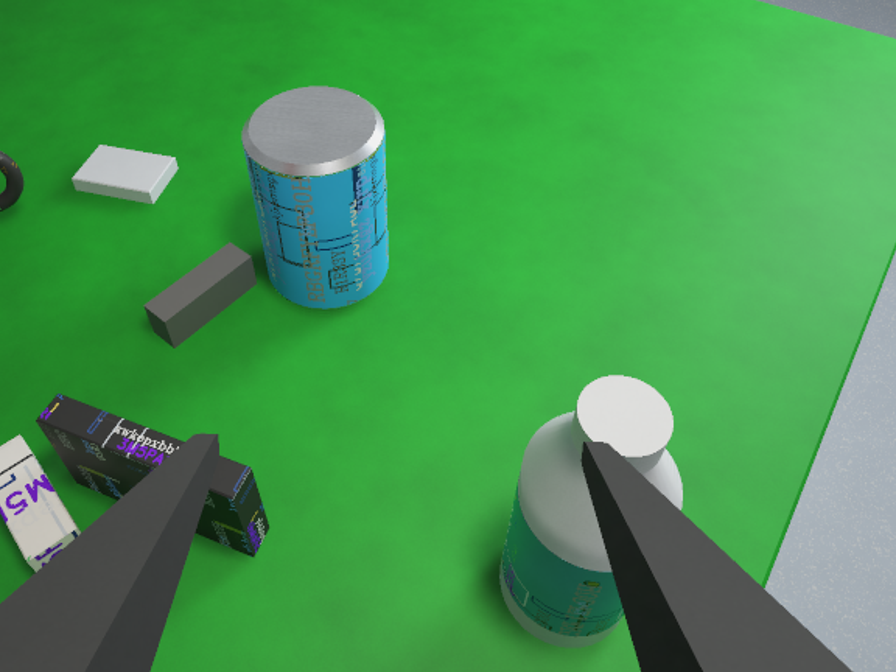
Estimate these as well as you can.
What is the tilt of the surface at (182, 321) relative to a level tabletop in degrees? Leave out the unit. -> 89
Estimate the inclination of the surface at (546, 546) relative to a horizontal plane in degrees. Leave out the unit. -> 90
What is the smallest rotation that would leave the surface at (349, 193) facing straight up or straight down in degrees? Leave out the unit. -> 90
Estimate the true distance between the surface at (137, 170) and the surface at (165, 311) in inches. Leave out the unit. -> 5.7
